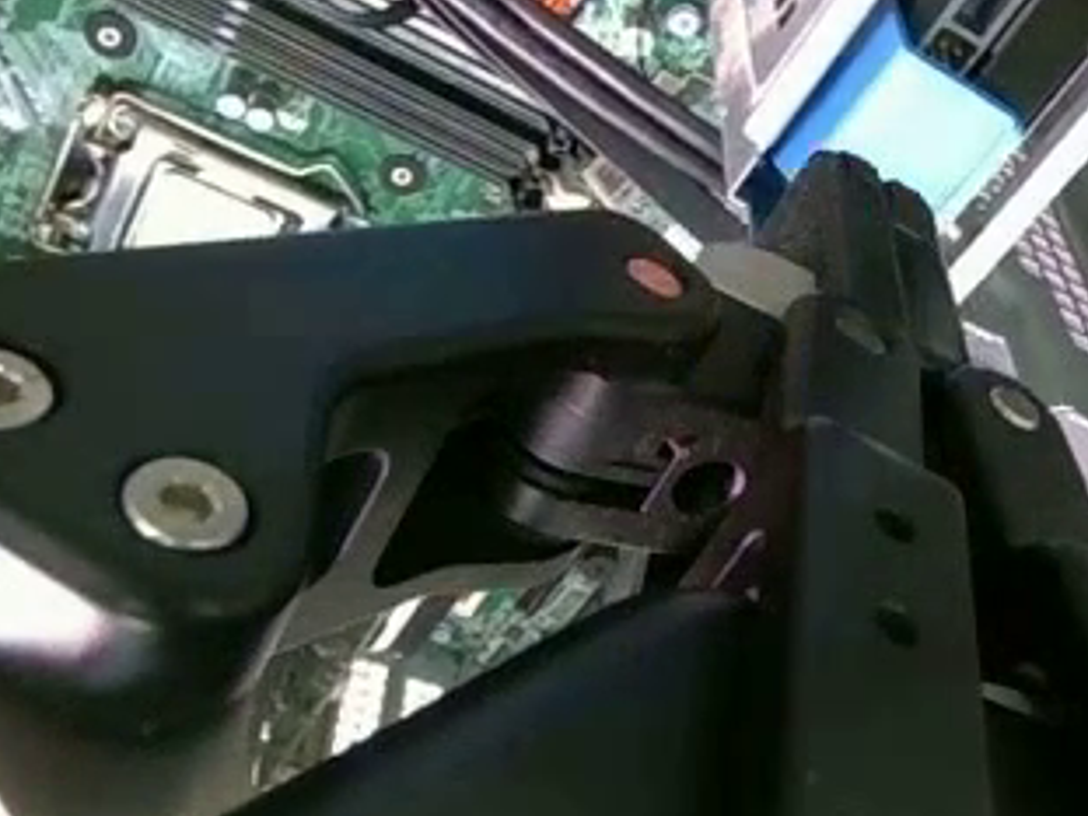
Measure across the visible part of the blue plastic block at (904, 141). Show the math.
Physical span ≈ 2.7 cm
Edge pixels: (829, 79), (972, 198)
Apparent span = √((972 - 829)² + (198 - 79)²) = 186 px
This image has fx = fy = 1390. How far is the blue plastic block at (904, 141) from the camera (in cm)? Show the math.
Distance from the camera = focal length · physical span / apparent span = 1390 · 2.7 / 186 = 20.2 cm
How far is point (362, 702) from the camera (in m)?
0.43
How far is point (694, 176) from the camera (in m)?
0.28
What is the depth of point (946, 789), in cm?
7.3
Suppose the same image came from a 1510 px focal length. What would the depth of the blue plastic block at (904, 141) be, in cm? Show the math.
Distance from the camera = focal length · physical span / apparent span = 1510 · 2.7 / 186 = 21.9 cm
